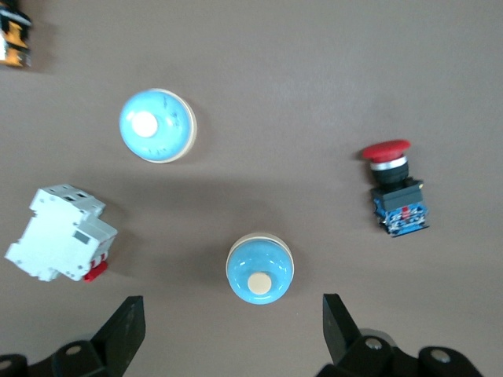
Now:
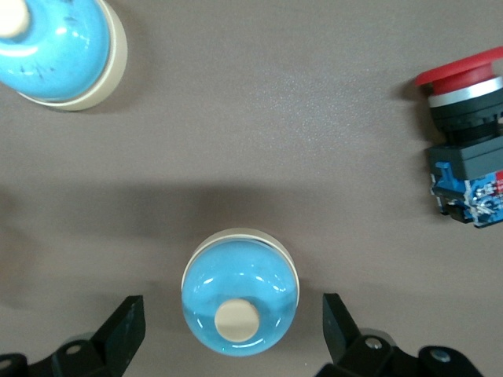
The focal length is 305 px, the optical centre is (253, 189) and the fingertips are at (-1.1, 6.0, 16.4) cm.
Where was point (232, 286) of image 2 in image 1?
[257, 265]
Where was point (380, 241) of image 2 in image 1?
[343, 242]
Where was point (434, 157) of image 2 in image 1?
[374, 195]
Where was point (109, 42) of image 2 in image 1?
[190, 129]
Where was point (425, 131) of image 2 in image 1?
[370, 179]
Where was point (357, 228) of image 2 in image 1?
[329, 234]
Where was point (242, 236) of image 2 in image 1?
[262, 237]
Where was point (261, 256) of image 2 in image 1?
[272, 249]
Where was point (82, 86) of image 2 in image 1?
[175, 153]
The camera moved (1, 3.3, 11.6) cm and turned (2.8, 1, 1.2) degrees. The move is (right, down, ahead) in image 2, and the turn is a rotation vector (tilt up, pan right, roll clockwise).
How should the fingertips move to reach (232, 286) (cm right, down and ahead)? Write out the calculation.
Same point in image 1: (257, 265)
Lens distortion: small
Corrected for the turn = (257, 265) rotated by (-2.8, -1, -1.2) degrees = (253, 281)
Disparity in x = 253 - 232 = 21 px
Pixels from centre = 253 - 253 = 0 px
Depth = (focal length × move right - pixels from centre × move ahead) / disparity = (305 × 1 - 0 × 11.6) / 21 = (305 - 0) / 21 = 305 / 21 = 14.5 cm
Right of the camera = (x - centre x) × depth / focal length = (232 - 253) × 14.5 / 305 = -1.0 cm
Down from the camera = (y - centre y) × depth / focal length = (286 - 189) × 14.5 / 305 = 4.6 cm
Offset = (right, down, depth) - fingertips = (-1.0, 4.6, 14.5) - (-1.1, 6.0, 16.4) = (0.1, -1.4, -1.9) cm
Would closing now pinch that exact spot? maybe
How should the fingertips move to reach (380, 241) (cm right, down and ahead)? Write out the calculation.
Same point in image 1: (343, 242)
Lens distortion: small
Corrected for the turn = (343, 242) rotated by (-2.8, -1, -1.2) degrees = (339, 255)
Disparity in x = 339 - 380 = -41 px
Pixels from centre = 339 - 253 = 86 px
Depth = (focal length × move right - pixels from centre × move ahead) / disparity = (305 × 1 - 86 × 11.6) / (-41) = (305 - 997.6) / (-41) = -692.6 / (-41) = 16.9 cm
Right of the camera = (x - centre x) × depth / focal length = (380 - 253) × 16.9 / 305 = 7.0 cm
Down from the camera = (y - centre y) × depth / focal length = (241 - 189) × 16.9 / 305 = 2.9 cm
Offset = (right, down, depth) - fingertips = (7.0, 2.9, 16.9) - (-1.1, 6.0, 16.4) = (8.1, -3.1, 0.5) cm
Would closing now pinch that exact spot? no
